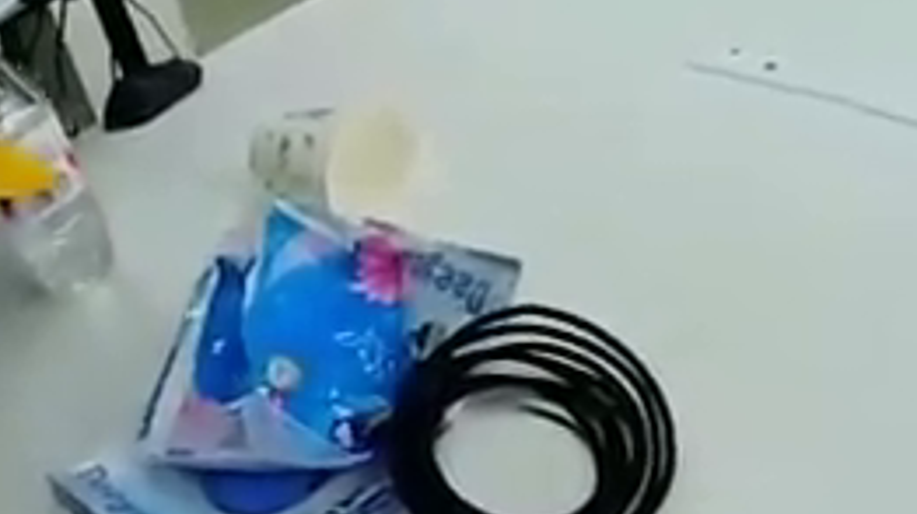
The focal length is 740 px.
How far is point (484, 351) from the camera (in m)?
0.301
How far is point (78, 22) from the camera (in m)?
1.870
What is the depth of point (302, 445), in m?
0.274
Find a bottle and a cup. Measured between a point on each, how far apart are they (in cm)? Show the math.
Bottle: pixel (61, 236), depth ≈ 40.3 cm
Cup: pixel (341, 159), depth ≈ 40.1 cm
Offset in the image plane ≈ 17.1 cm
Depth offset = 40.3 - 40.1 = 0.2 cm
Straight-line distance = √(offset in the image plane² + depth offset²) = √(17.1² + 0.2²) = 17.1 cm
